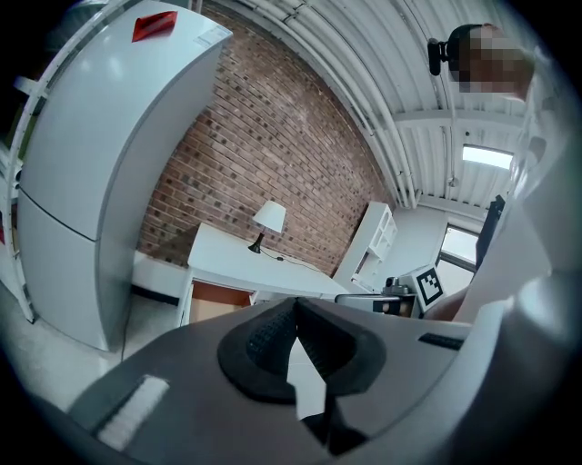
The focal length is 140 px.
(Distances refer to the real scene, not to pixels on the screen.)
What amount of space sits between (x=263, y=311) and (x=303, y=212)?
1.29m

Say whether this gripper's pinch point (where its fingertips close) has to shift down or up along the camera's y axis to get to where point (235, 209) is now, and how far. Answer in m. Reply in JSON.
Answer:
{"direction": "up", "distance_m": 0.214}

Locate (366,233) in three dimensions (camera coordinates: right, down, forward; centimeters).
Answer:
(100.5, 4.8, 175.4)

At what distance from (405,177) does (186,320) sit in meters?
2.95

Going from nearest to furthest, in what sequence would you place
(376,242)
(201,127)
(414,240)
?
1. (201,127)
2. (376,242)
3. (414,240)

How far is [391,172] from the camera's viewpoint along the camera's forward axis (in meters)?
1.88

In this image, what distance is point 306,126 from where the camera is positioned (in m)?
1.09

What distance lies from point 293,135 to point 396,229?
2.38 m

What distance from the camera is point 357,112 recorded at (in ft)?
3.88

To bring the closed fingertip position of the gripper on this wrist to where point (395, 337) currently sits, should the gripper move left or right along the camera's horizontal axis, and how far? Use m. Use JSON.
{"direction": "right", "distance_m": 0.037}

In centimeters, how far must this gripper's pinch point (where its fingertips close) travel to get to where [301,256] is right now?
141.7

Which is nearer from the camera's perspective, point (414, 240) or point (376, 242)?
point (376, 242)

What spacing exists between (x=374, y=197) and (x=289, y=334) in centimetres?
242.5

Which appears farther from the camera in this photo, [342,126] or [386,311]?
[342,126]

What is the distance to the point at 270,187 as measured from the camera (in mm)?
1099

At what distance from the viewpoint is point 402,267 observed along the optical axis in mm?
2105

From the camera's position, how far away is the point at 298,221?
1348 millimetres

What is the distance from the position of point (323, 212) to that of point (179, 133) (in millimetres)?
1406

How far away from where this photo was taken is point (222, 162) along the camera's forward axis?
33.47 inches

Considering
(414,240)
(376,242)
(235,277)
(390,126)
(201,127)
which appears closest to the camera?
(235,277)

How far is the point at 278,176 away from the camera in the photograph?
43.63 inches

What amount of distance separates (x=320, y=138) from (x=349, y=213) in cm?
101.6

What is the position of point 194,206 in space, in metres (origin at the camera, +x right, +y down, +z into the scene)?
(-0.685, -0.166, 0.835)

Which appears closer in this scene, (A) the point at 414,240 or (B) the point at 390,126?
(B) the point at 390,126

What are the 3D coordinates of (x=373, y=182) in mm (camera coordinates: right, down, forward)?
(1255, -753, 1900)

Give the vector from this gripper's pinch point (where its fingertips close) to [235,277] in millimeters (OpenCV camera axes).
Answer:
(-230, 132, 393)

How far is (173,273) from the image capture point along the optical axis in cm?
82.2
